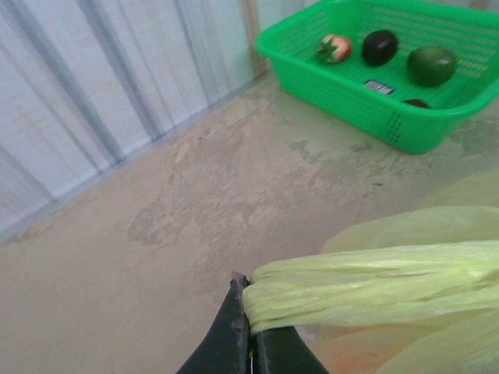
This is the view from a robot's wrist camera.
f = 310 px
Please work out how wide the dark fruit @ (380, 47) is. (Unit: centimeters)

6 cm.

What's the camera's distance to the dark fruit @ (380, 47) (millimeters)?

537 mm.

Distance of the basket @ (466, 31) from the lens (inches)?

18 in.

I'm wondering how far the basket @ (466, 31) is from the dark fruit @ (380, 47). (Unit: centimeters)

13 cm.

